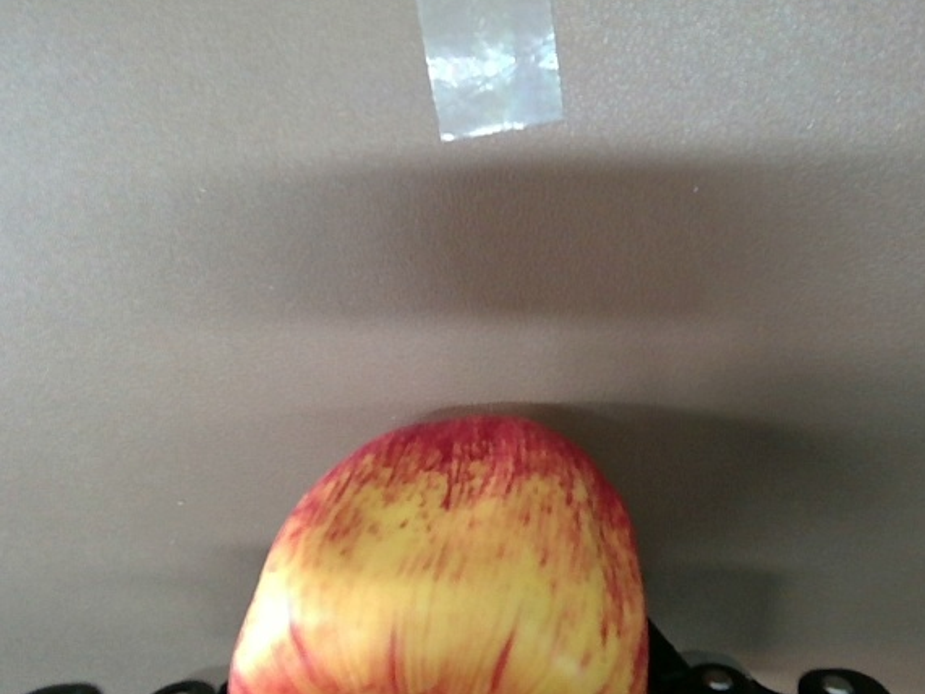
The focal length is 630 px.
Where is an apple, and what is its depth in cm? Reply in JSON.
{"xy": [447, 600], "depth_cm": 8.3}
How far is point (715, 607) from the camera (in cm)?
14.3
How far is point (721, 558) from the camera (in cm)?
13.9
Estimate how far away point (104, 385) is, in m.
0.145
